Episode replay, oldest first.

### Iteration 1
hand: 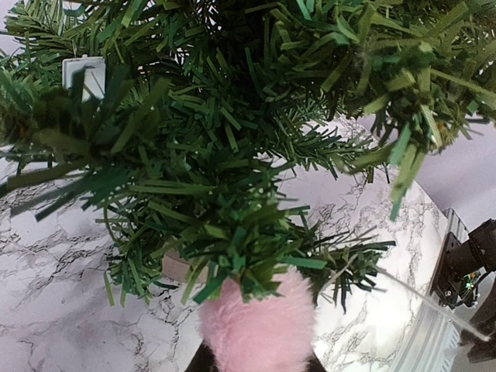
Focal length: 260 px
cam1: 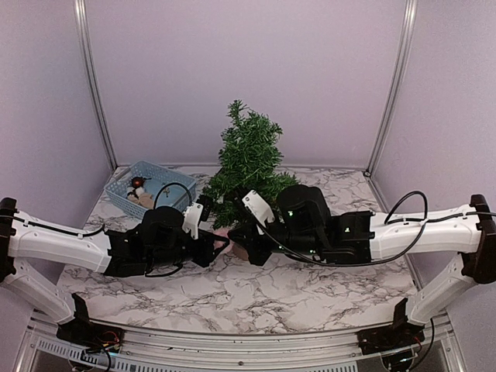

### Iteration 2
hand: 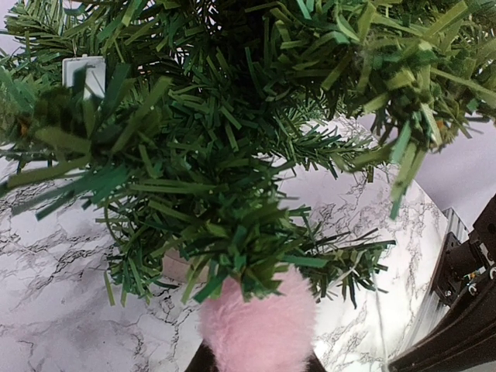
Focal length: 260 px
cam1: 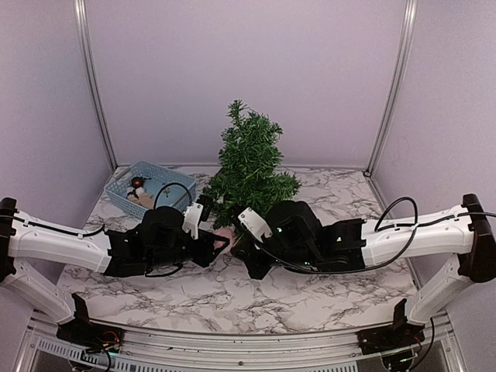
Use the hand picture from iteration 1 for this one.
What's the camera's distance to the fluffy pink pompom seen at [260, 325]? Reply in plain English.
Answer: The fluffy pink pompom seen at [260, 325] sits about 2.5 inches away.
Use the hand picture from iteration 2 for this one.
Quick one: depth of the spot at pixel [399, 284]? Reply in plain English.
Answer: The depth is 12.9 inches.
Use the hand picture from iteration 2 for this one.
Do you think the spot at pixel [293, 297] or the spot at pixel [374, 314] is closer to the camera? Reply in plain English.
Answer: Should be the spot at pixel [293, 297].
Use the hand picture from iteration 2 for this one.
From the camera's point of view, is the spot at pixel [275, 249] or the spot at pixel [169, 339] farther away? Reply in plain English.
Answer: The spot at pixel [169, 339] is deeper.
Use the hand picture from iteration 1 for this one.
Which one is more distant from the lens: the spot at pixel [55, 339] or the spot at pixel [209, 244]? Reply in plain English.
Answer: The spot at pixel [55, 339] sits farther back.
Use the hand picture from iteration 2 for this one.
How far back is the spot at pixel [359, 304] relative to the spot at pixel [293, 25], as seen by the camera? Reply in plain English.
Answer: The gap is 8.7 inches.
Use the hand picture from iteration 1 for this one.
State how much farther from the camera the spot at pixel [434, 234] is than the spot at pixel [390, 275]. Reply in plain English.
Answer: The spot at pixel [434, 234] is 4.2 inches farther back.
